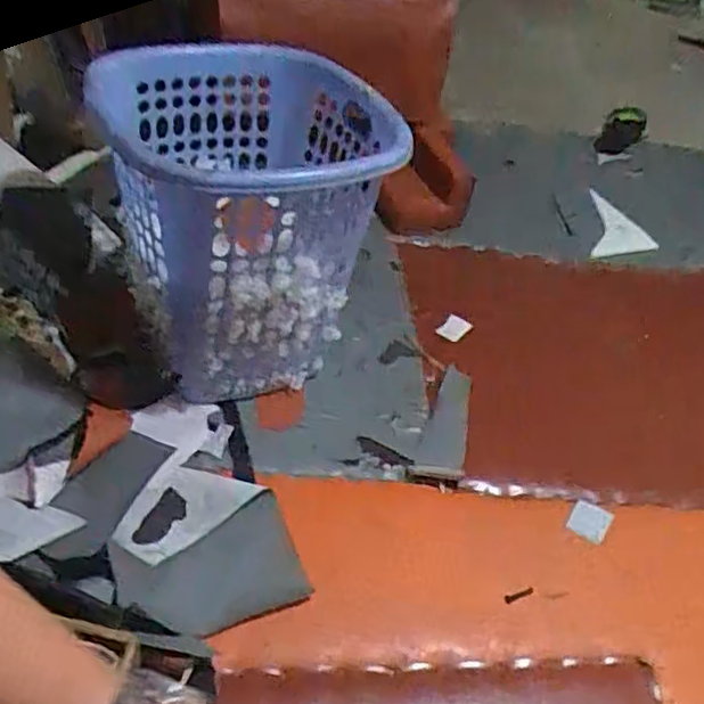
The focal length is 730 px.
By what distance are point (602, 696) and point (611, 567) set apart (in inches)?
7.64

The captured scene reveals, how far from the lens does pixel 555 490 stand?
3.649ft

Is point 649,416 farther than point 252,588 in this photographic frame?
Yes

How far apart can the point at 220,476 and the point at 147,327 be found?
0.801 ft

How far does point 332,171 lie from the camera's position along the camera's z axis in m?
0.885

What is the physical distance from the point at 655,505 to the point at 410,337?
476mm

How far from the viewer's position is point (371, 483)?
1.051 m

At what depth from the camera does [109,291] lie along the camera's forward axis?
1220mm

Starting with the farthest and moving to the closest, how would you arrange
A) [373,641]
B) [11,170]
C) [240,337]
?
[11,170]
[240,337]
[373,641]

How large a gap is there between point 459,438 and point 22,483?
0.664 meters

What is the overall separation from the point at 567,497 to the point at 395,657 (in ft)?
1.244

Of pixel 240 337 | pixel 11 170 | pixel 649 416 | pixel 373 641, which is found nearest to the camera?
pixel 373 641

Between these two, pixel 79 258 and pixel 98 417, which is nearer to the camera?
pixel 98 417

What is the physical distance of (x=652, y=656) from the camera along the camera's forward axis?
945 millimetres

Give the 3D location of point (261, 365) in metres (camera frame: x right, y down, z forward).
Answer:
(-0.131, 0.019, 1.055)

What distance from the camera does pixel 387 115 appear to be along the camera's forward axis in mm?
973

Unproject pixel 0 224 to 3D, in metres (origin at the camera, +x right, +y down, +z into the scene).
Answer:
(-0.520, -0.188, 1.080)

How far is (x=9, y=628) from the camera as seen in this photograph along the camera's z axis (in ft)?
1.288

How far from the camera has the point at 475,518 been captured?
1036 millimetres

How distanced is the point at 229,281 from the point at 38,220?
1.542 ft

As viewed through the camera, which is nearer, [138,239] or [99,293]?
[138,239]

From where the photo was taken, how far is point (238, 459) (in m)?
1.070

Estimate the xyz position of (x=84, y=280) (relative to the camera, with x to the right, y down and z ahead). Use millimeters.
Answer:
(-449, -120, 1227)
